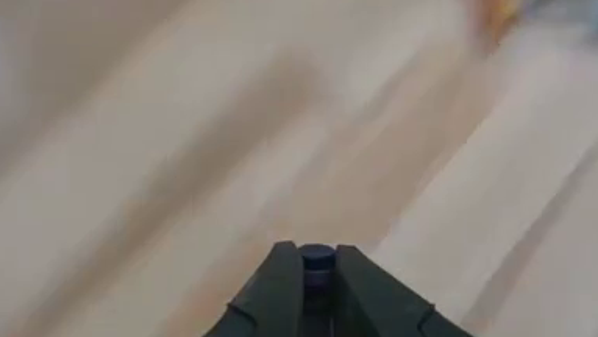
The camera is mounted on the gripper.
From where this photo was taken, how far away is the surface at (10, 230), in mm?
The camera is 198 mm from the surface at (10, 230).

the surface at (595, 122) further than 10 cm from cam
yes

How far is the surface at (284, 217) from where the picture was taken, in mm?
Somewhere near 210 mm.

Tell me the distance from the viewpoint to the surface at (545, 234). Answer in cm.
Roughly 21.7 cm.

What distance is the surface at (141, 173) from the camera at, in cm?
20.9 cm from the camera.

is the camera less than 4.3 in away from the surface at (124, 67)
no

